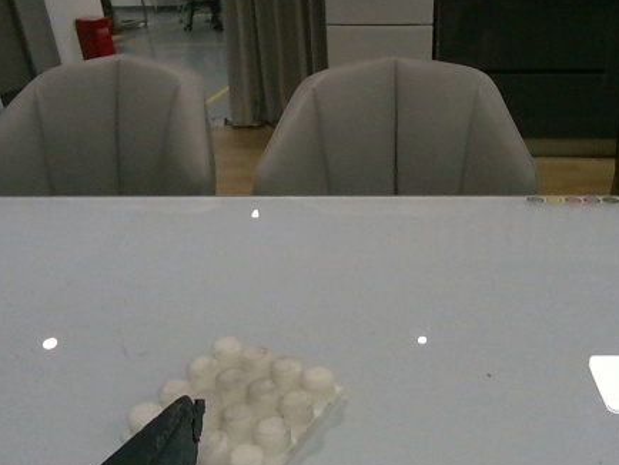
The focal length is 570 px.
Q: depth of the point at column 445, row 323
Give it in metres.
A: 0.569 m
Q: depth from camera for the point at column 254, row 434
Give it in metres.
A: 0.442 m
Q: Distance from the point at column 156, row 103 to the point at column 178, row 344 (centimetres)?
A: 61.2 cm
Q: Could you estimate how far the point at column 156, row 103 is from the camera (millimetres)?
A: 1052 mm
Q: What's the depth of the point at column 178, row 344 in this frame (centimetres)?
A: 56.1 cm
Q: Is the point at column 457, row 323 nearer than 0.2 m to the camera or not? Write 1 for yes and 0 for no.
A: 0
